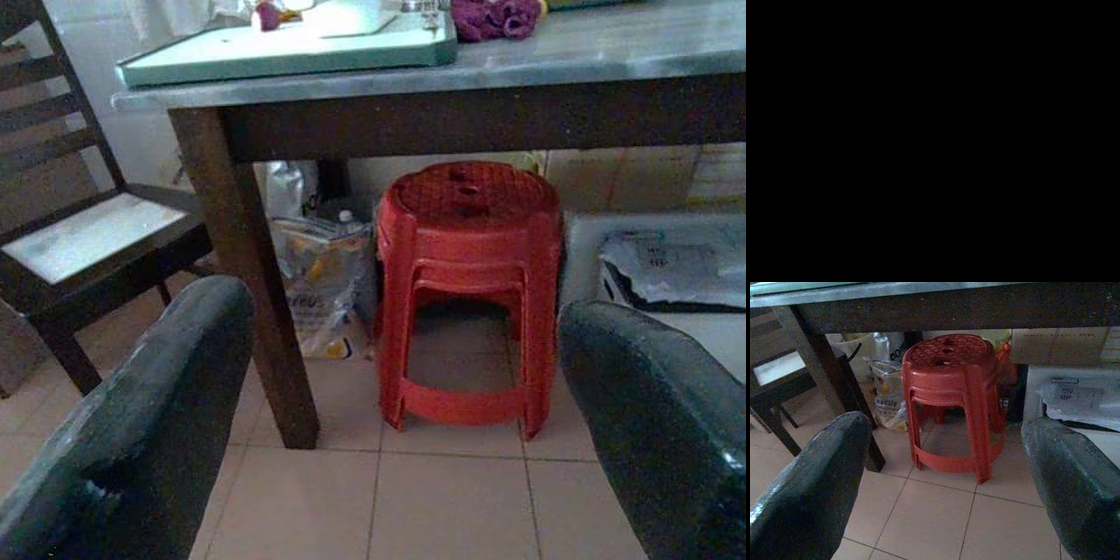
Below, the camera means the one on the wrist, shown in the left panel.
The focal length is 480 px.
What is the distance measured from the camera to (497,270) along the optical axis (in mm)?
714

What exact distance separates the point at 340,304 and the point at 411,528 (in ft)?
1.554

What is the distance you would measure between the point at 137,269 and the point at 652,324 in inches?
34.10

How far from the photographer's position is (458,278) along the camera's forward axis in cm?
72.5

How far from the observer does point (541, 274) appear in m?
0.740

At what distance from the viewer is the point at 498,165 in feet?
2.858

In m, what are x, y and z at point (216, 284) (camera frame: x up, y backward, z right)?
(-0.001, -0.092, -0.031)

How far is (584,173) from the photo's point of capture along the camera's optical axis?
0.991 metres

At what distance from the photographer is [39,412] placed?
1.085m

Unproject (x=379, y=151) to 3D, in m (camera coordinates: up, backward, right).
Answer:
(0.146, -0.545, 0.003)

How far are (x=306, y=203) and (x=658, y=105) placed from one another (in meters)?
0.791

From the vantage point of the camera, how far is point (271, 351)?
788mm

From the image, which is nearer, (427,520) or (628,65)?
(628,65)

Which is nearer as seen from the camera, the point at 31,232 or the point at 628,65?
the point at 628,65

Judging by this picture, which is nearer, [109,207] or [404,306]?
[404,306]

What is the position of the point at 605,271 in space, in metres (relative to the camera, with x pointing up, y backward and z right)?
(0.013, -0.994, 0.480)

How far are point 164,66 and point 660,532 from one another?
1.899 feet

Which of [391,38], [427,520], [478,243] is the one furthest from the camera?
[427,520]

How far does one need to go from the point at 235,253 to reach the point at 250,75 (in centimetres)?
24.8

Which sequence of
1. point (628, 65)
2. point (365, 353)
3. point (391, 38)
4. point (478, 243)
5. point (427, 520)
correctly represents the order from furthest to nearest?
point (365, 353), point (427, 520), point (478, 243), point (391, 38), point (628, 65)

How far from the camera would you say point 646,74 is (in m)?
0.426

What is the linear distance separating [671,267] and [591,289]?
0.248m

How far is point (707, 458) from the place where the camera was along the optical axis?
60mm
